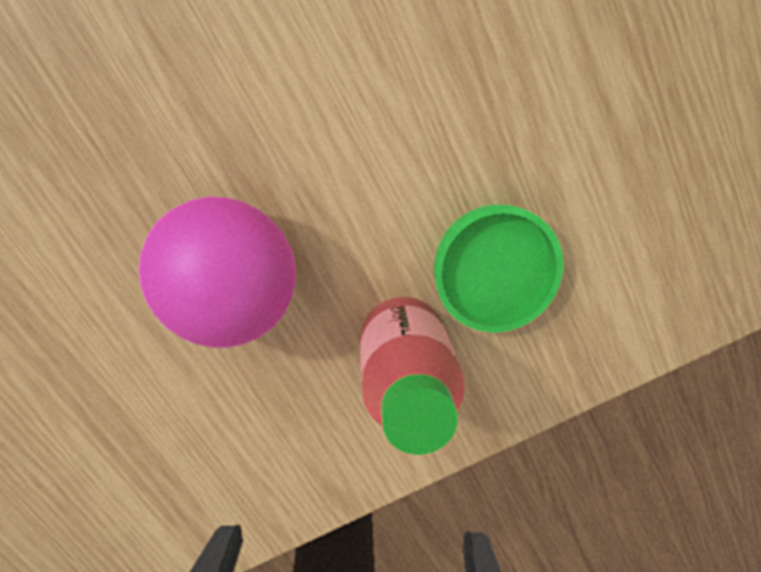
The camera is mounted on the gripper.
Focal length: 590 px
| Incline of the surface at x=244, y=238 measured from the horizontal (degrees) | 51 |
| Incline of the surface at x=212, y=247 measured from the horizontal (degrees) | 35 |
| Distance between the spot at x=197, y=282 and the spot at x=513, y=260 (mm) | 156 |
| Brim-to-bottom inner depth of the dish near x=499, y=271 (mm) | 10 |
